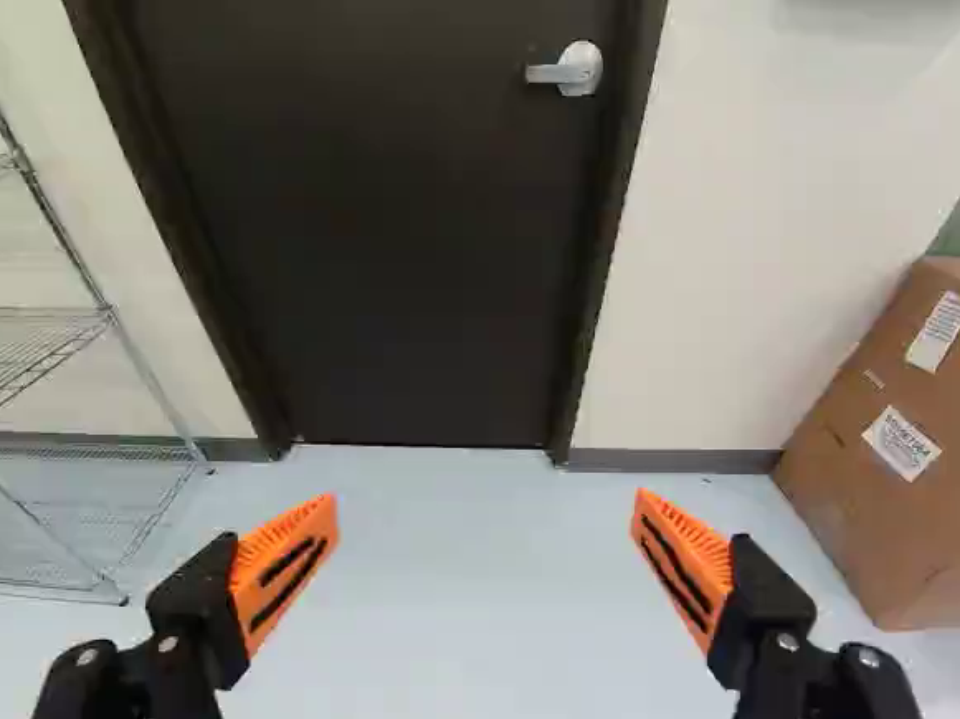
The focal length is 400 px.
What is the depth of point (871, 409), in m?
0.981
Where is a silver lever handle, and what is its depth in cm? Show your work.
Position in the image: (569, 70)
Opposite edges: (526, 68), (602, 68)
Apparent span = 602 - 526 = 76 px
Real span: about 13.9 cm
Depth = focal length * real span / apparent span = 400 * 13.9 / 76 = 73.2 cm
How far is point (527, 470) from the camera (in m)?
1.374
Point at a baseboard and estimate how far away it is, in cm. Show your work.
Position in the image: (679, 463)
Opposite edges: (567, 460), (777, 462)
Apparent span = sqrt((777 - 567)^2 + (462 - 460)^2) = 210 px
Real span: about 69.4 cm
Depth = focal length * real span / apparent span = 400 * 69.4 / 210 = 132.2 cm
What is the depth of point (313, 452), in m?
1.435
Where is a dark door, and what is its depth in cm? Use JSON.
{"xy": [379, 230], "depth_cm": 98.1}
